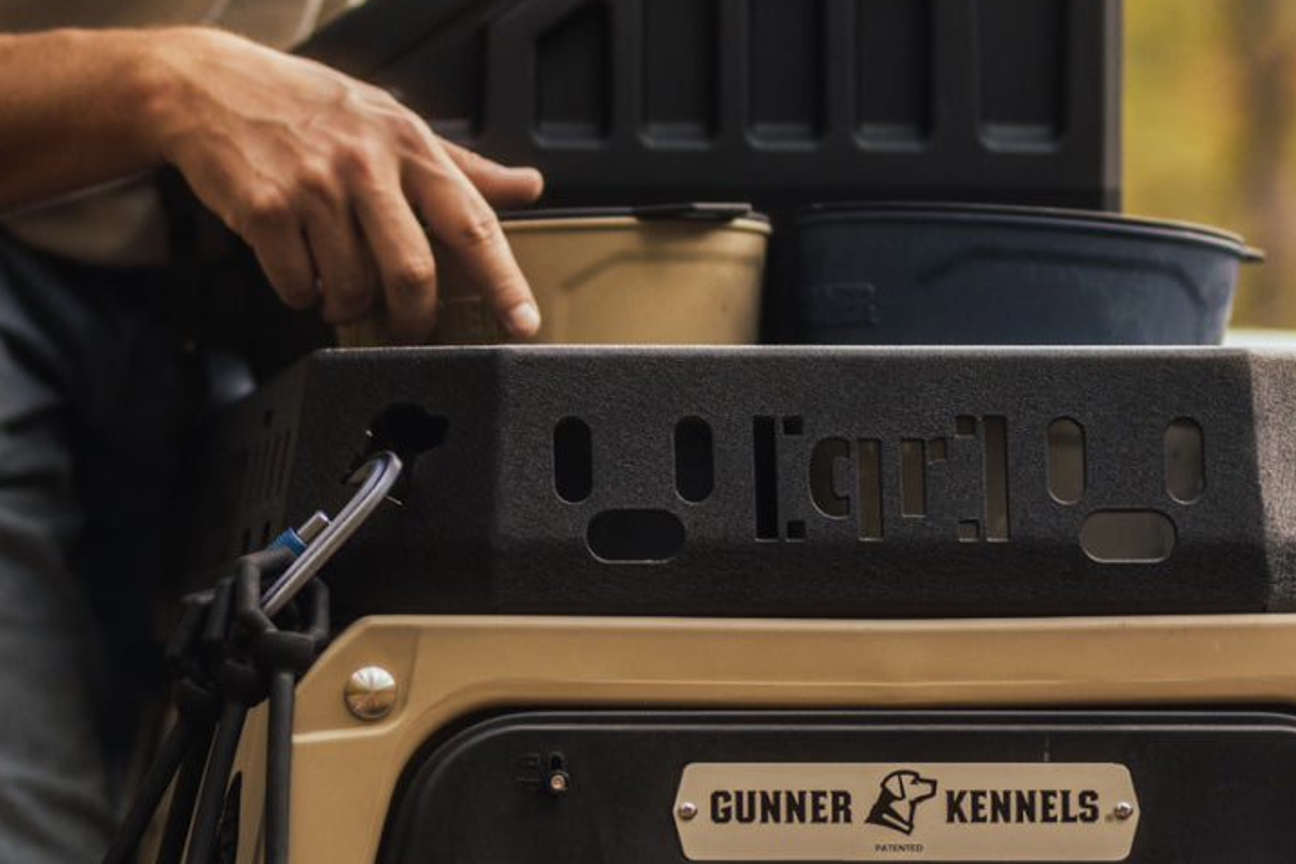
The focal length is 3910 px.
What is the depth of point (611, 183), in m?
1.622
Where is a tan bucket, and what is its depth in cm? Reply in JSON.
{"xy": [619, 282], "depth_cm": 152.1}
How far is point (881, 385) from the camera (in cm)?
142.7
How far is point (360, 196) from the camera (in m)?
1.481
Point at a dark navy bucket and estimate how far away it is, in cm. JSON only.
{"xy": [1007, 277], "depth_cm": 155.2}
